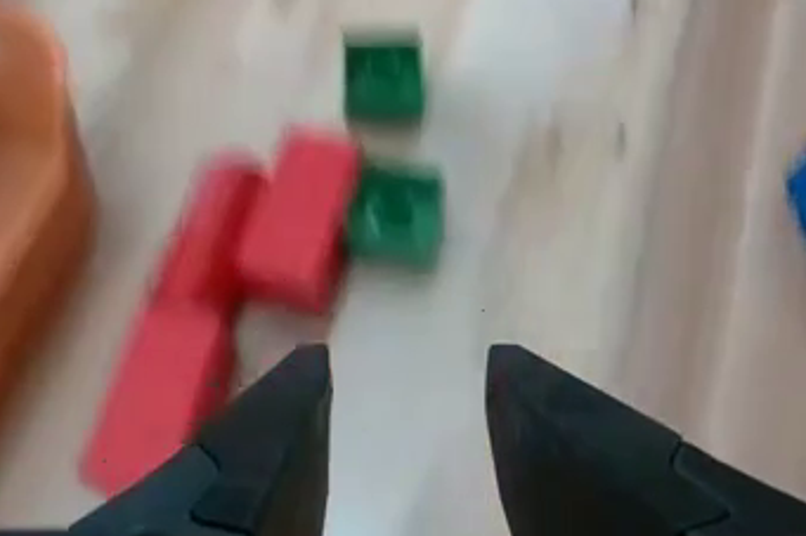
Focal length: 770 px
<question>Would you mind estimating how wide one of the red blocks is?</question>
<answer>approximately 0.032m</answer>
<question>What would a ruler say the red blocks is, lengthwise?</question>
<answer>approximately 0.066m</answer>
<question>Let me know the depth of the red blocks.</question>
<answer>approximately 0.263m</answer>
